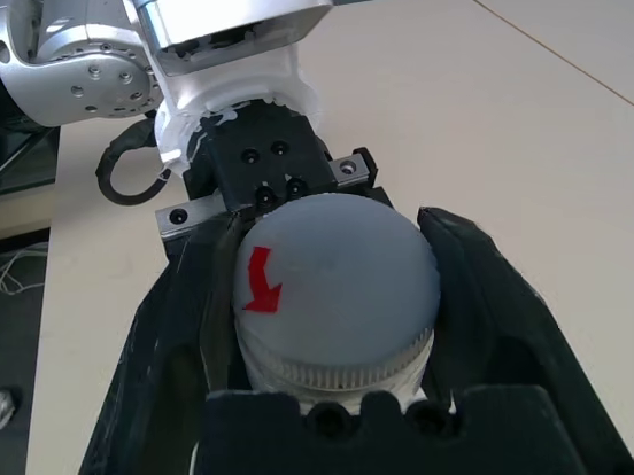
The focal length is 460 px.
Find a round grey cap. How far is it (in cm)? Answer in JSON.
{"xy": [334, 270], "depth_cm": 10.4}
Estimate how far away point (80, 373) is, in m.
0.305
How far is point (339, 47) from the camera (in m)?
0.661
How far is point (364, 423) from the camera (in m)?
0.060
